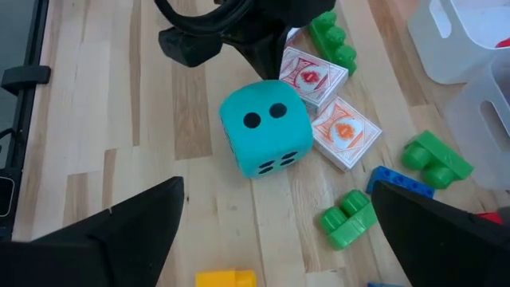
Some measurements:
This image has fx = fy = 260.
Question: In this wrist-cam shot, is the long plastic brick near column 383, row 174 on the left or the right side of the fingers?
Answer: I'd say right.

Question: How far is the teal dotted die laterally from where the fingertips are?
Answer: 0.3 cm left or so.

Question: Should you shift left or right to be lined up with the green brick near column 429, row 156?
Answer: That's right.

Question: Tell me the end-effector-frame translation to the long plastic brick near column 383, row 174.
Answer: Move 13.4 cm right, 7.8 cm down and 16.5 cm forward.

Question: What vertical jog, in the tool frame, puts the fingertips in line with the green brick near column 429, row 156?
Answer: The up/down offset of the green brick near column 429, row 156 from the tool axis, in the gripper's frame, is 6.0 cm down.

